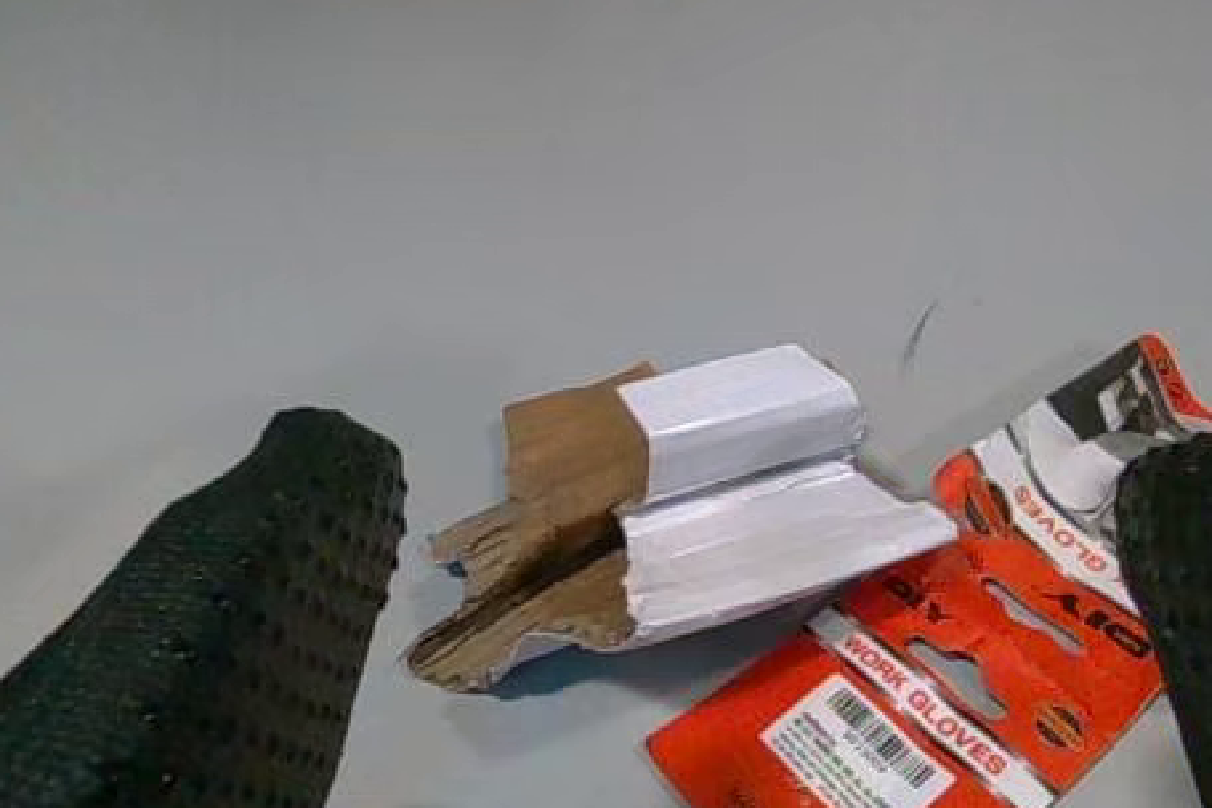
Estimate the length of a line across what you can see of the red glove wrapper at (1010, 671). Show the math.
True span: about 5.2 cm
Edges: (909, 562), (1096, 762)
Span in pixels = sqrt((1096 - 909)^2 + (762 - 562)^2) = 274 px
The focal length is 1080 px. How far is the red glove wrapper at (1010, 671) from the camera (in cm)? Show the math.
Distance from the camera = focal length * true span / span in pixels = 1080 * 5.2 / 274 = 20.5 cm
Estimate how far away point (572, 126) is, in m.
0.419
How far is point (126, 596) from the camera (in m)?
0.068
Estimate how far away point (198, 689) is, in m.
0.064
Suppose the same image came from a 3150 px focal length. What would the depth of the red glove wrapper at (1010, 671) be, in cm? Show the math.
Distance from the camera = focal length * true span / span in pixels = 3150 * 5.2 / 274 = 59.8 cm
